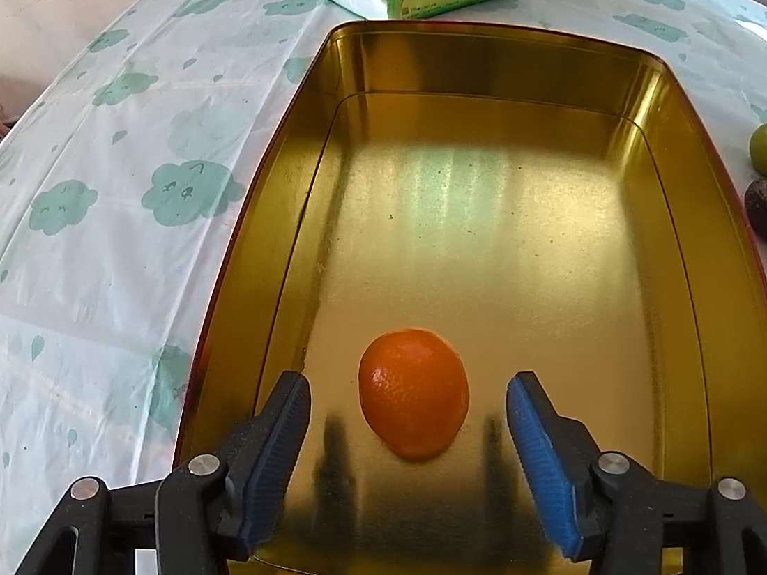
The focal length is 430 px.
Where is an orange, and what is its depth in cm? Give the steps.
Location: (412, 376)
Endpoints: (360, 402), (468, 387)
Size in pixels = sqrt((468 - 360)**2 + (402 - 387)**2) = 109 px
True size ~ 3.3 cm
Depth = focal length * true size / size in pixels = 430 * 3.3 / 109 = 13.0 cm
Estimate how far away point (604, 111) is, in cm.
21.9
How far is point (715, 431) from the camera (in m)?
0.127
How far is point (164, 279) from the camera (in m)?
0.175
